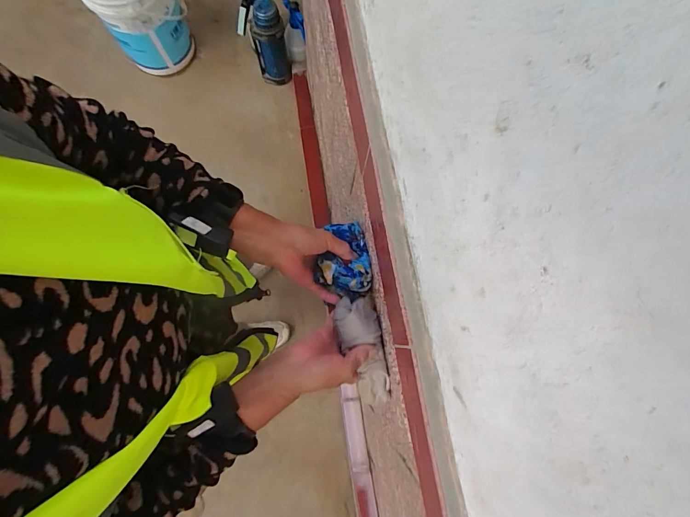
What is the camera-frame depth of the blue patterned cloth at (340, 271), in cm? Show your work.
Edge pixels: (351, 222), (351, 300)
True size parallel to the image plane ≈ 10.8 cm
Apparent size = 300 - 222 = 78 px
Focal length ≈ 360 px
Distance = focal length · true size / apparent size = 360 · 10.8 / 78 = 49.8 cm
